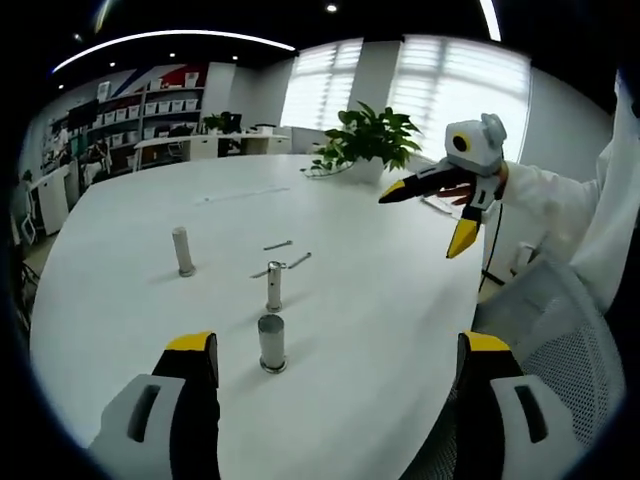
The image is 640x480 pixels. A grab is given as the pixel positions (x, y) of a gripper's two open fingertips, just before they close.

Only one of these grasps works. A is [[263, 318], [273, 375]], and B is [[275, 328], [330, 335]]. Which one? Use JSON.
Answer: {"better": "A", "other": "finger_hits_object"}

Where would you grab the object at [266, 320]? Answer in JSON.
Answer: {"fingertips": [[247, 345], [297, 345]]}

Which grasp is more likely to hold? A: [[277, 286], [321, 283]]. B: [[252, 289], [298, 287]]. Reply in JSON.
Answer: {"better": "B", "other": "finger_hits_object"}

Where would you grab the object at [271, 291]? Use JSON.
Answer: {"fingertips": [[253, 288], [297, 287]]}

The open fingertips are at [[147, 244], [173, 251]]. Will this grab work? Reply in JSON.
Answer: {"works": false, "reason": "finger_hits_object"}

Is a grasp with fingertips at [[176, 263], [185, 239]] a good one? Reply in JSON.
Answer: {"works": true}

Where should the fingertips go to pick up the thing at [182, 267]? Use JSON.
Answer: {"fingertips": [[168, 254], [196, 247]]}

